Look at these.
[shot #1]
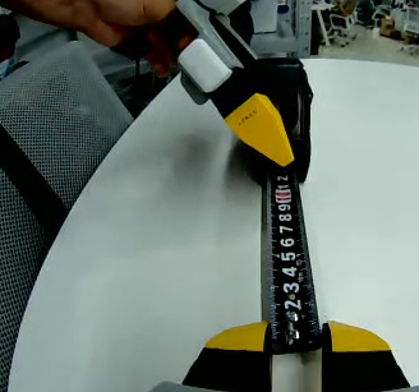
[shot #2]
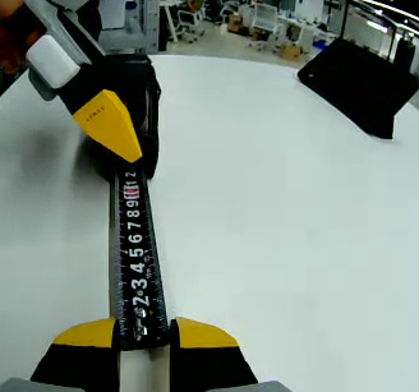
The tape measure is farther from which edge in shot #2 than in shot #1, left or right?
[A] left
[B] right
[B] right
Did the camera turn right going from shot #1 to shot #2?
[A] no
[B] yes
[B] yes
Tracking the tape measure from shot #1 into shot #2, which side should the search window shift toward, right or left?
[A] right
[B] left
[B] left
